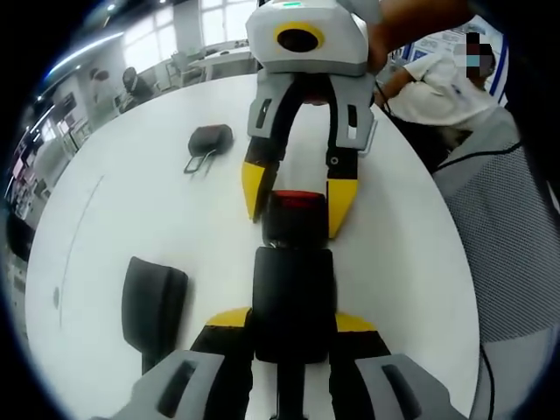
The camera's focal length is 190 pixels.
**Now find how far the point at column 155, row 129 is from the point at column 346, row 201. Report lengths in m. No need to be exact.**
Approximately 0.38 m

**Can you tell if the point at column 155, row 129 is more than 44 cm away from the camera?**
Nope

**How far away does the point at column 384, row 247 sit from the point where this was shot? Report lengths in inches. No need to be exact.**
Approximately 6 in

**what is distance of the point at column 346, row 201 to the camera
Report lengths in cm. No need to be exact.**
Approximately 12 cm

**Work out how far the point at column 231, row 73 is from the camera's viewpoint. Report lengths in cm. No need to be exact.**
Approximately 177 cm

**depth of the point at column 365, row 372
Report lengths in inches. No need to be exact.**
Approximately 2 in

